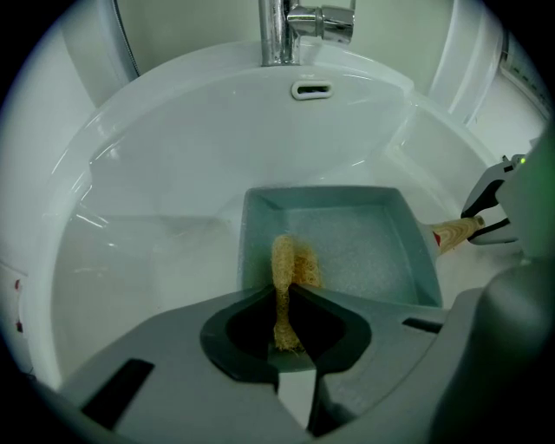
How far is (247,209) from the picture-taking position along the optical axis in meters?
0.12

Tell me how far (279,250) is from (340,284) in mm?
75

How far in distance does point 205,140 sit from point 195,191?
55 mm

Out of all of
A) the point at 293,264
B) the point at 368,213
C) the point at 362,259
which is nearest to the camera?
the point at 293,264

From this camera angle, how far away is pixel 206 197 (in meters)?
0.14

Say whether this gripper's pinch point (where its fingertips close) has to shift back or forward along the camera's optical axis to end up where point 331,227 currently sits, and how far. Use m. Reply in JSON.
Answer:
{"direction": "forward", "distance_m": 0.041}

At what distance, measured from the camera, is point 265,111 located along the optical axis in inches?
4.04

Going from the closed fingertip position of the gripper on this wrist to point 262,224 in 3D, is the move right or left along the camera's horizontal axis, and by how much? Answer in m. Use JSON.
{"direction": "left", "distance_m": 0.025}

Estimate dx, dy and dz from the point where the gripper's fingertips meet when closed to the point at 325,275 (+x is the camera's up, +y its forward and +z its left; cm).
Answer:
(-0.3, 1.6, -4.1)

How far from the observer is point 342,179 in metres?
0.19

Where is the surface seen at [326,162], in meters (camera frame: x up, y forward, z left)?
(0.087, 0.177, -0.071)

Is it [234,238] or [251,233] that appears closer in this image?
[251,233]

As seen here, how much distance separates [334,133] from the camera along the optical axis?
149mm

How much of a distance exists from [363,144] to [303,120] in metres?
0.14

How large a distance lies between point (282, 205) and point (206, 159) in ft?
0.33

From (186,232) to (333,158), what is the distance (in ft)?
0.74

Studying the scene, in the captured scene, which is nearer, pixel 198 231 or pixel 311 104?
pixel 311 104

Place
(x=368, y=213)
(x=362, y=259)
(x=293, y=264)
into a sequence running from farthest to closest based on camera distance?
(x=368, y=213), (x=362, y=259), (x=293, y=264)

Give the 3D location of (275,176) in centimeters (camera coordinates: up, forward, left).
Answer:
(5.6, 15.8, 0.3)

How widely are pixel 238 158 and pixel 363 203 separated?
168 mm

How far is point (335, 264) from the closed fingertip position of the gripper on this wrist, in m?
0.06

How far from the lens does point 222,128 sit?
9.8 cm

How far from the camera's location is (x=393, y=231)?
0.468ft

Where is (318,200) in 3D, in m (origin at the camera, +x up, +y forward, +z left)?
(0.026, 0.161, -0.052)

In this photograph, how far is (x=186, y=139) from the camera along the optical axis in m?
0.09

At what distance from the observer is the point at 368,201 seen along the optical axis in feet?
0.52

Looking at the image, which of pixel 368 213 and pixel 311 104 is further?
pixel 368 213
